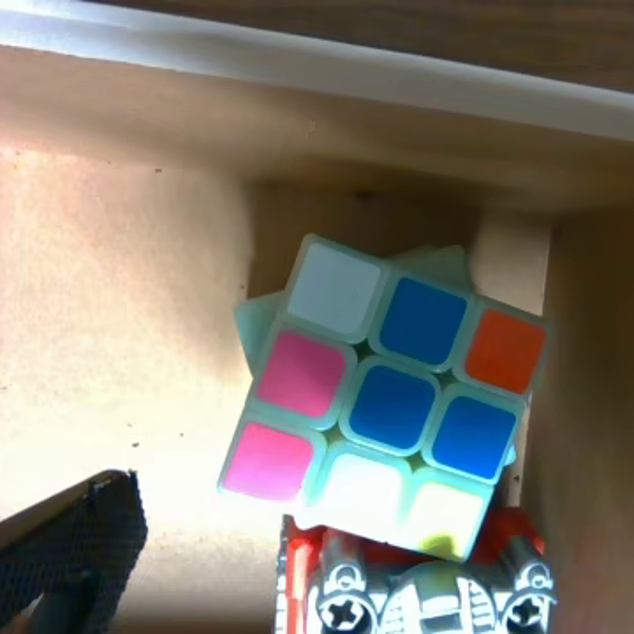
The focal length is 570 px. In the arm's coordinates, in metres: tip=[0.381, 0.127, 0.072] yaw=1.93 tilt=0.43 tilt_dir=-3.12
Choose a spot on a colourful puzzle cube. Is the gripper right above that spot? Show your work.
Colourful puzzle cube: pixel (386, 395)
Going straight down, the gripper lands at: (386, 480)
Error right in the image ≈ 0.000 m
Error up in the image ≈ 0.018 m
Image right, in the arm's axes = (cos(yaw), sin(yaw)) = (cos(1.93), sin(1.93)) = (-0.352, 0.936)
Image up, in the arm's axes = (-sin(yaw), cos(yaw)) = (-0.936, -0.352)
Move = error right × image right + error up × image up = 0.000 × (-0.352, 0.936) + 0.018 × (-0.936, -0.352) = (-0.017, -0.006) m
Goal = tip + move = (0.381, 0.127) + (-0.017, -0.006) = (0.364, 0.121) m
Length of the move = √((-0.017)² + (-0.006)²) = 0.018 m
Lined up (within 0.02 m)? 0.018 < 0.02, so yes
